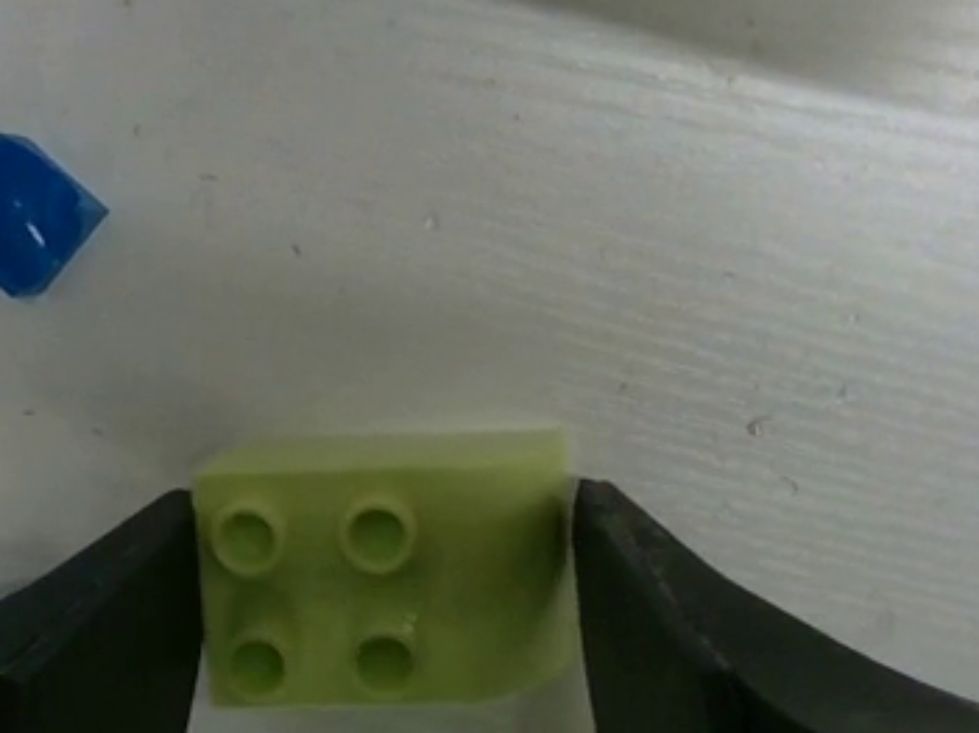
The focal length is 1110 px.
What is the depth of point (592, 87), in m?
0.146
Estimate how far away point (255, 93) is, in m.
0.150
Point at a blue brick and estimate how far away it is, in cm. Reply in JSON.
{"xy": [18, 213], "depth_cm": 14.7}
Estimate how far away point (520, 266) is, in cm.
15.0
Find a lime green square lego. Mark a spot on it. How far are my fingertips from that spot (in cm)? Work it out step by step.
Where the fingertips would meet: at (390, 510), depth: about 14.9 cm
Lime green square lego: at (377, 569), depth: about 13.7 cm
Forward = object depth - fingertip depth = 13.7 - 14.9 = -1.2 cm
Right of the fingertips: about -0.1 cm
Down from the fingertips: about 0.6 cm
Total distance = sqrt(forward^2 + right^2 + down^2) = sqrt((-1.2)^2 + (-0.1)^2 + 0.6^2) = 1.3 cm
